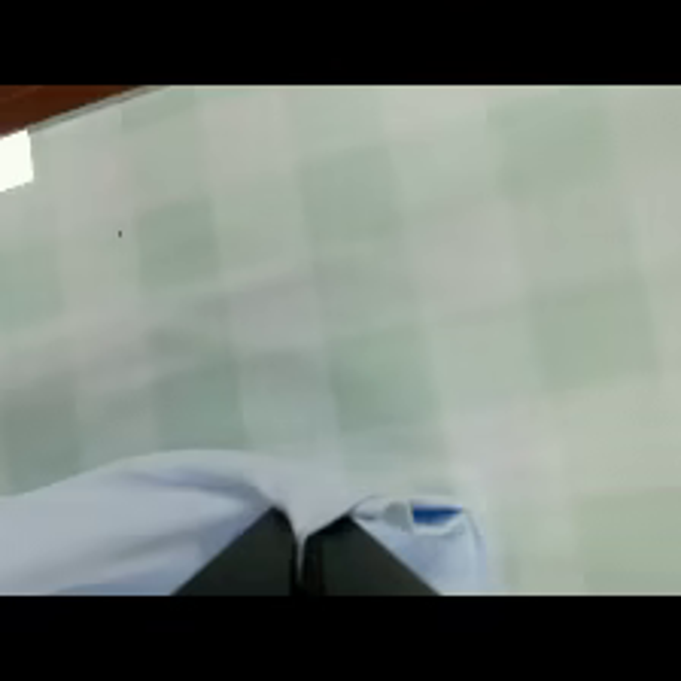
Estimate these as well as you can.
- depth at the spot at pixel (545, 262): 11 inches
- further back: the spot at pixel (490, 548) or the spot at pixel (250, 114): the spot at pixel (250, 114)
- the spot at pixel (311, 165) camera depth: 12 inches
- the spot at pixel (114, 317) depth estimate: 13 inches
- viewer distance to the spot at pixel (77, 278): 13 inches
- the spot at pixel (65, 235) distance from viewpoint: 13 inches
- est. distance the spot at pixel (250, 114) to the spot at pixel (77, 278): 4 inches
